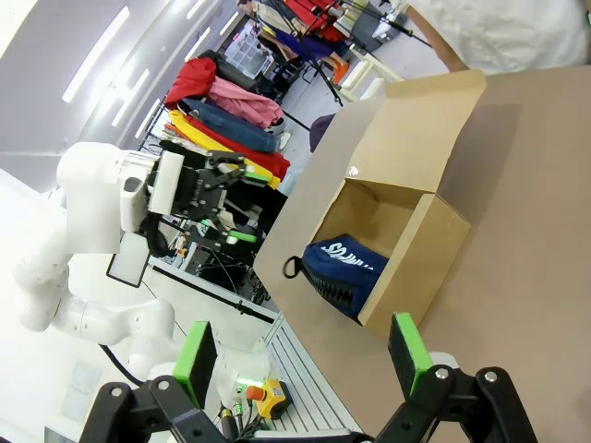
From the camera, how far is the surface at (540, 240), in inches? Around 11.9 inches.
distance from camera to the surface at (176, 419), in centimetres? The camera is 7.9 centimetres from the surface at (176, 419).
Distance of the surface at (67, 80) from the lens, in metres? Around 2.272 metres.
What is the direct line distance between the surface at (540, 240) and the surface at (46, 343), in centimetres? The distance is about 157.1 centimetres.
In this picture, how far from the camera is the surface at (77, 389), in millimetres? 1018 millimetres, roughly.
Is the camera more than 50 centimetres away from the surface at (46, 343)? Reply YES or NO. YES
